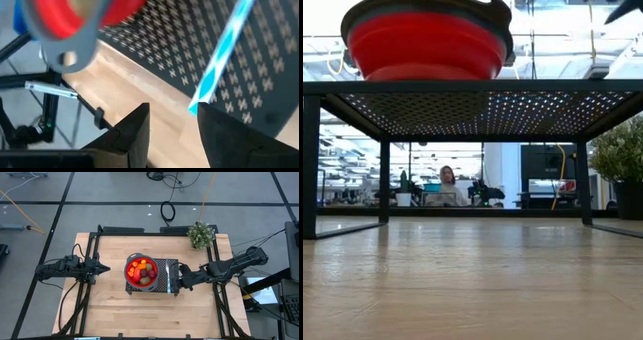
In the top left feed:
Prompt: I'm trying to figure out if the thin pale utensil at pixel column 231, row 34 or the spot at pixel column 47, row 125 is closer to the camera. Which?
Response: thin pale utensil at pixel column 231, row 34

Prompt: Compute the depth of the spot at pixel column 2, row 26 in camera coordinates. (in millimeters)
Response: 3612

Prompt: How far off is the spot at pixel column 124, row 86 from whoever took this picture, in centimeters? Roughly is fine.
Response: 45

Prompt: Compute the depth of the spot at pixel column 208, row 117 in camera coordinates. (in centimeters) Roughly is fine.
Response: 9

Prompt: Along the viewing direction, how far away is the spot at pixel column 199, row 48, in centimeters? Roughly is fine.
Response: 17

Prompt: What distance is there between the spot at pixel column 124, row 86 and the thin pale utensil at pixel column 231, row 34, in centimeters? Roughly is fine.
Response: 33

